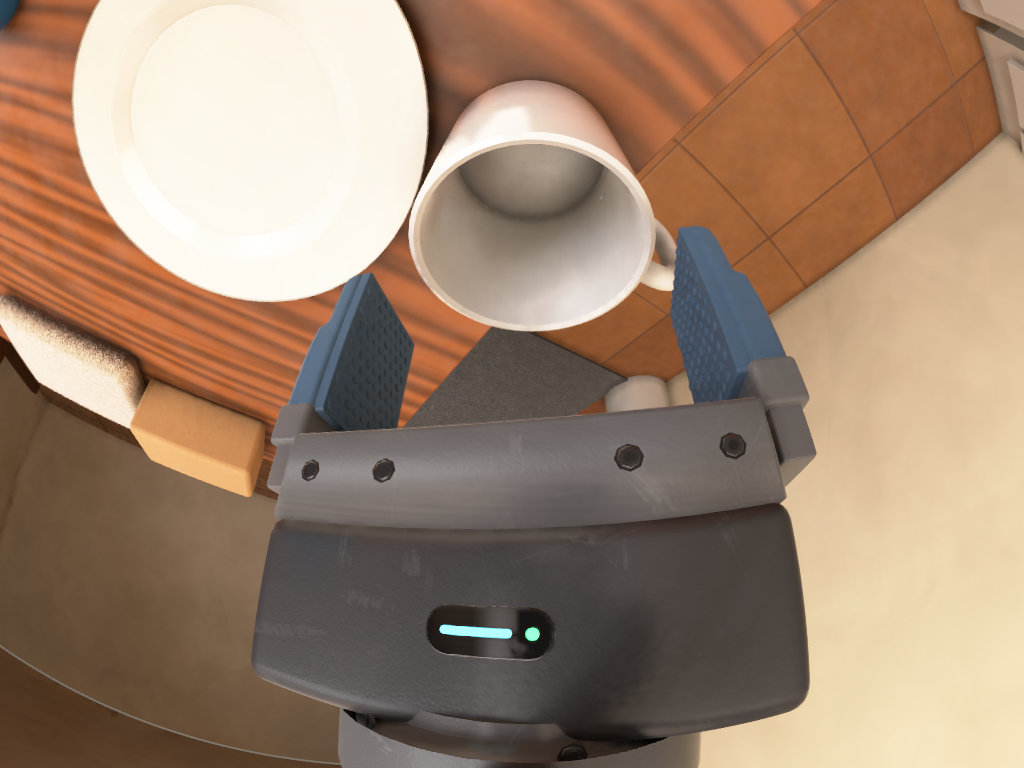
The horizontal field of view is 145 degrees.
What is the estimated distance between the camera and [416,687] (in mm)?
47

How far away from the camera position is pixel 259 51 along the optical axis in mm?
125

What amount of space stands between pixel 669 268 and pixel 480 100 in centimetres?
11.4

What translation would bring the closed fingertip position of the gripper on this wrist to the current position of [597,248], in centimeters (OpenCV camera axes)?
(3.5, -3.3, 5.2)

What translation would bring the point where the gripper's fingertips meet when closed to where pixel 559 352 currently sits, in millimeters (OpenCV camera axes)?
(172, -87, 1369)

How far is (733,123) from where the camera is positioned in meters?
0.747

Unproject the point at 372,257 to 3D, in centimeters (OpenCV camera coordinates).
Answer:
(-8.6, -7.8, 23.0)

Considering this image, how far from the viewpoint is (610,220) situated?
175 millimetres

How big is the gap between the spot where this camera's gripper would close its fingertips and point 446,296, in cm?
4.6

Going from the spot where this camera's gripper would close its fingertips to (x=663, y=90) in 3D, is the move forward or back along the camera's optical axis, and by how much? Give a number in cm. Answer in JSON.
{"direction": "forward", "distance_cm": 2.6}

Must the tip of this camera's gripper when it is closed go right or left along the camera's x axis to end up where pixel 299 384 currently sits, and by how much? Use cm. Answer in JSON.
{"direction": "left", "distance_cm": 6.2}

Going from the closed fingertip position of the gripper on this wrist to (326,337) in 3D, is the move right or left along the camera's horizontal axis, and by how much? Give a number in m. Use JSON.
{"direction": "left", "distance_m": 0.058}

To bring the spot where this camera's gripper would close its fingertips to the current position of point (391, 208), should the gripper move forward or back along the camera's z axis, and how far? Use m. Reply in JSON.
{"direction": "forward", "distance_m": 0.074}

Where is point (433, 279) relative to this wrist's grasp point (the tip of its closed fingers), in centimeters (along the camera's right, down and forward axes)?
(-3.6, -1.1, 2.5)

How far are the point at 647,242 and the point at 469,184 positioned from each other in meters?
0.115

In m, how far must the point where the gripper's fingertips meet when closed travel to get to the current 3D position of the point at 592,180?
0.112

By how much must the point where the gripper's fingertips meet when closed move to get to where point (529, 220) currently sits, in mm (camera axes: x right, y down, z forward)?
(5, -63, 91)

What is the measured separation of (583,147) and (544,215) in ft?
0.378

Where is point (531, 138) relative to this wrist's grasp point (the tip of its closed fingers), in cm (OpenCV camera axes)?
(0.0, -4.2, -2.4)

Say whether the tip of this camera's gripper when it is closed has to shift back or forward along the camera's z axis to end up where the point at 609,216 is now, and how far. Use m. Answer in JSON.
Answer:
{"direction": "forward", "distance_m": 0.049}
